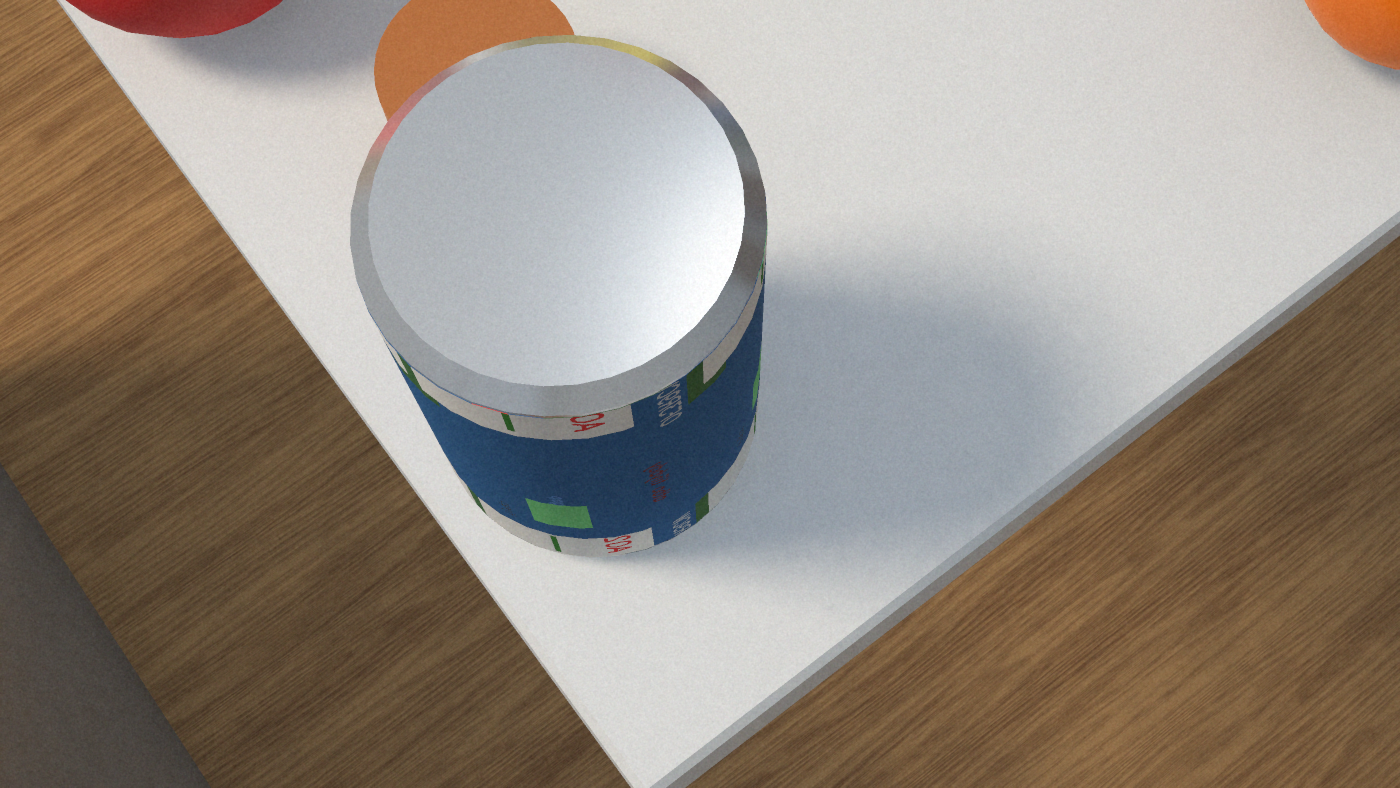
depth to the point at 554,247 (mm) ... 297
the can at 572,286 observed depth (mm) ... 294
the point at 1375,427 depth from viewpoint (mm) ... 1224
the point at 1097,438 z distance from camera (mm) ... 399
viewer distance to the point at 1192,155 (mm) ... 422
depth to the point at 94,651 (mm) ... 1100
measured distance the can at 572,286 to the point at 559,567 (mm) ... 113
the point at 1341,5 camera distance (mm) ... 400
